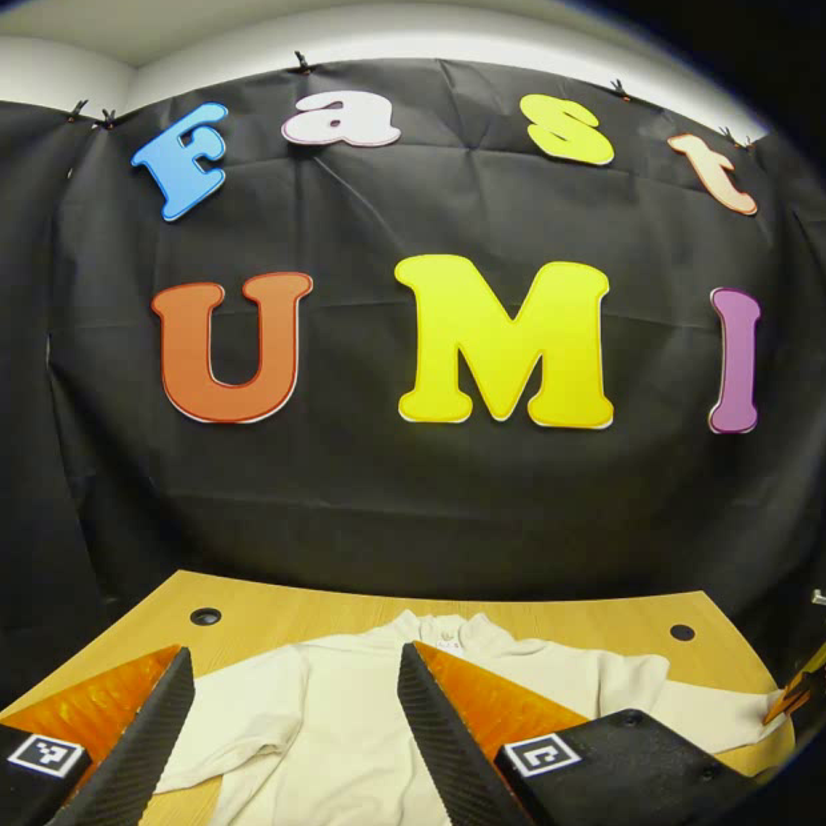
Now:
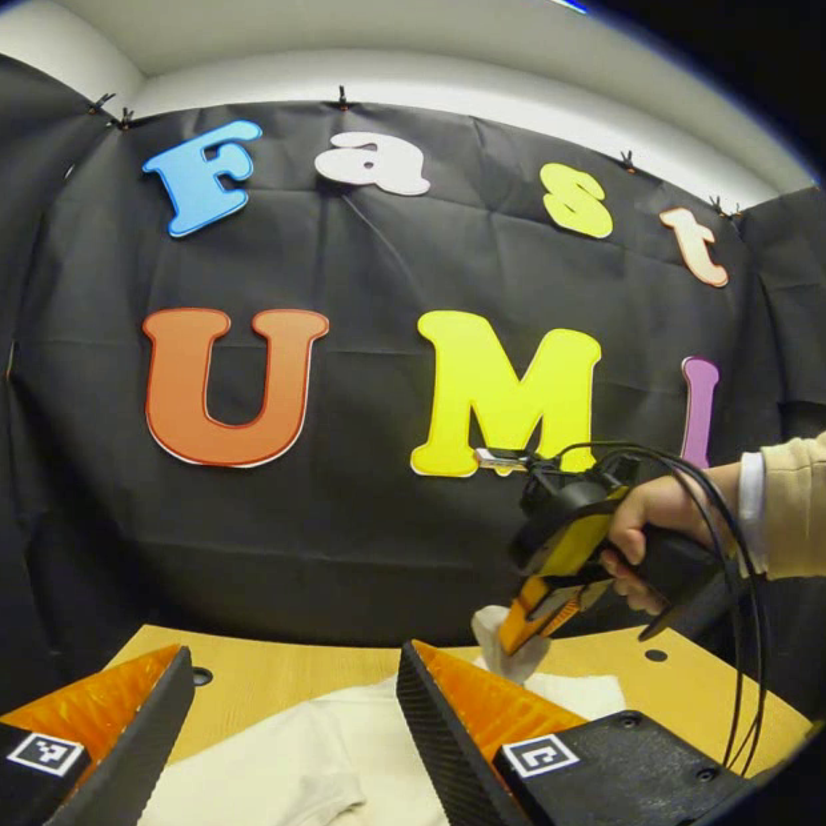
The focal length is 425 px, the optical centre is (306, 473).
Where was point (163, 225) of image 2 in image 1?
[157, 212]
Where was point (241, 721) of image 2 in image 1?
[233, 654]
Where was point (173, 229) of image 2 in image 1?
[166, 214]
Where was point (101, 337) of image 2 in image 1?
[119, 320]
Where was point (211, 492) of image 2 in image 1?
[223, 446]
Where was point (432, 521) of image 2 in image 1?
[428, 466]
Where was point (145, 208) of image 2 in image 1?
[140, 198]
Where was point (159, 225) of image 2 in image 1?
[154, 212]
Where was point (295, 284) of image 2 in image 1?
[279, 248]
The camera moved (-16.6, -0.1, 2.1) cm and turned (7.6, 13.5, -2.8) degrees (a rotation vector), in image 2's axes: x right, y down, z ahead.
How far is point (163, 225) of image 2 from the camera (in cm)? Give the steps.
In image 1: (157, 212)
Lens distortion: too large to triangulate
Depth by eye ≈ 65.4 cm
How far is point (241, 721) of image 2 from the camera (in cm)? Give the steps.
In image 1: (233, 654)
Lens distortion: too large to triangulate
Depth by eye ≈ 46.8 cm
